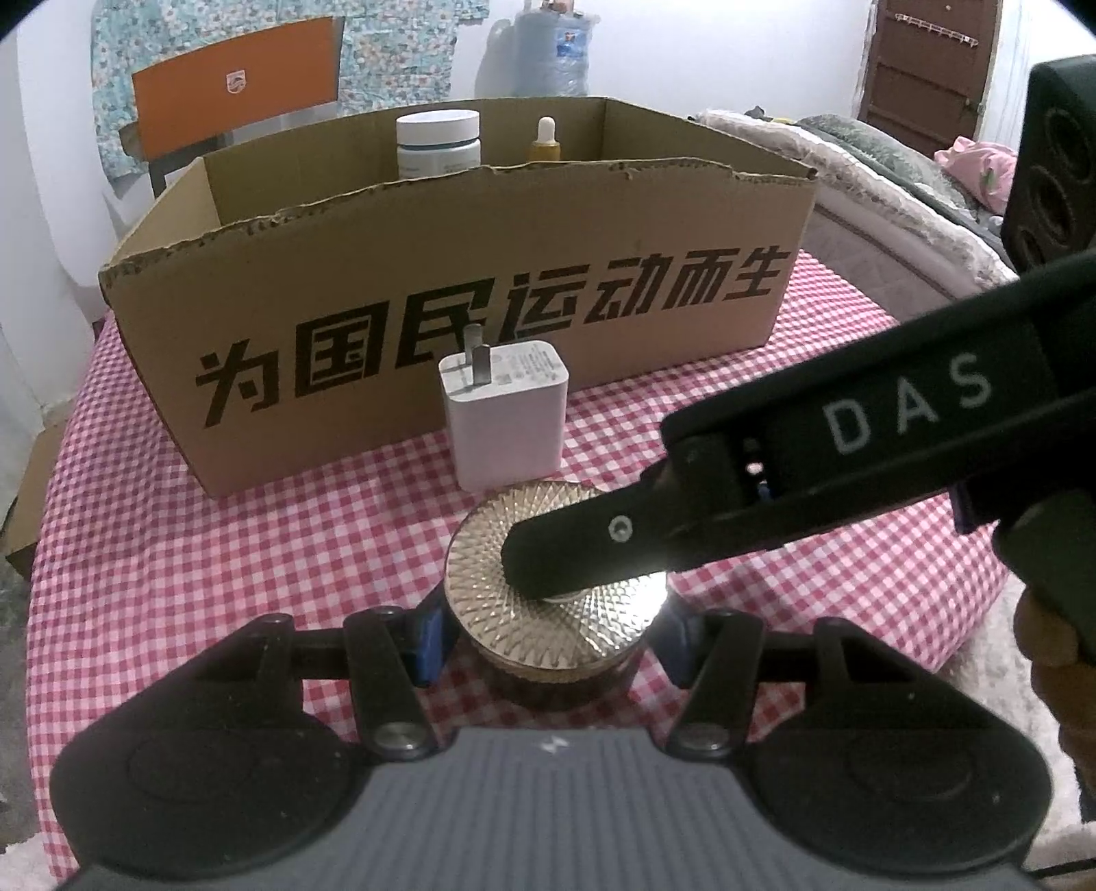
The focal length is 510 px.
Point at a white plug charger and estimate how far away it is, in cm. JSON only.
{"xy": [504, 419], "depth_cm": 17.9}
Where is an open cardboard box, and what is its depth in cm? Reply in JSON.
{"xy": [480, 302], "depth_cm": 18.4}
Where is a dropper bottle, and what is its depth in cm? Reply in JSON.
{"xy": [546, 141], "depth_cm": 29.9}
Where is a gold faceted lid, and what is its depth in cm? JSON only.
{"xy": [494, 549], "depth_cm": 13.0}
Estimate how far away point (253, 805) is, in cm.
4.1
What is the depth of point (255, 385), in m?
0.163
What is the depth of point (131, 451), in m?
0.208
